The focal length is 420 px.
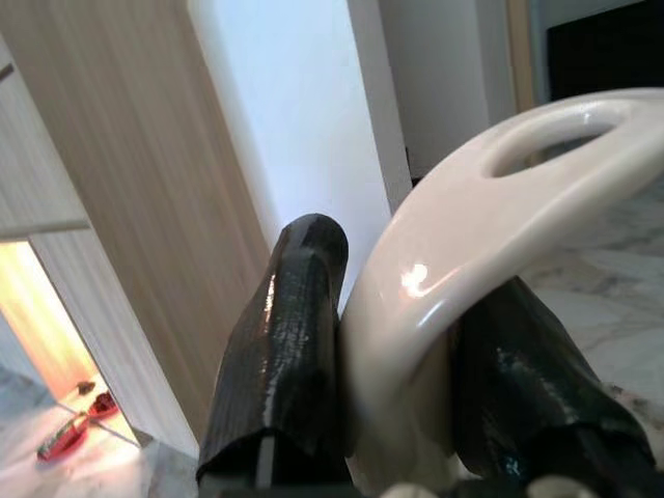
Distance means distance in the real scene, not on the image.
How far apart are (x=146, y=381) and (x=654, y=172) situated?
4.008ft

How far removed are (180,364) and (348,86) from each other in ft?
2.62

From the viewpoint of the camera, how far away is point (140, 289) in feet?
3.24

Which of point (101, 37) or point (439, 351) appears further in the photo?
point (101, 37)

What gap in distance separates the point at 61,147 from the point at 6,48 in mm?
199

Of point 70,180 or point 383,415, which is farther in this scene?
point 70,180

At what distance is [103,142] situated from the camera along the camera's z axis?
3.052ft

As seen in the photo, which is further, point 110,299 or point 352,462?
point 110,299

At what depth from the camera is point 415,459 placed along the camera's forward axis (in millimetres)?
66

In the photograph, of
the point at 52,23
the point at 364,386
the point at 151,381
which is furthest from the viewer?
the point at 151,381

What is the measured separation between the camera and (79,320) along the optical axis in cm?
118.5

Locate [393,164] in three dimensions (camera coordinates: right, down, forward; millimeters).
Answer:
(154, -206, 1037)

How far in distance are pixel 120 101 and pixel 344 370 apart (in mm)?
1085

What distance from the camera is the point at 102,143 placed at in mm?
928

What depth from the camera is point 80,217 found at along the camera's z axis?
0.91 metres

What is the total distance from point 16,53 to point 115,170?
0.902 feet

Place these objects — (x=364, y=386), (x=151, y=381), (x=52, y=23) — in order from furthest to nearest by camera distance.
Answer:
(x=151, y=381), (x=52, y=23), (x=364, y=386)

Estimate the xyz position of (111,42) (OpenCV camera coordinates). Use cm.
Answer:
(-50.3, -47.1, 94.7)

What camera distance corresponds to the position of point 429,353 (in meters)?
0.06

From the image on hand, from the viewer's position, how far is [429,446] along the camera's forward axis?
0.219 feet

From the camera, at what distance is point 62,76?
870 millimetres

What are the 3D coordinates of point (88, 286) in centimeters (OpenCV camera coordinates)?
(-61.1, 9.8, 104.6)

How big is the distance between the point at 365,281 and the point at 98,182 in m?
1.01
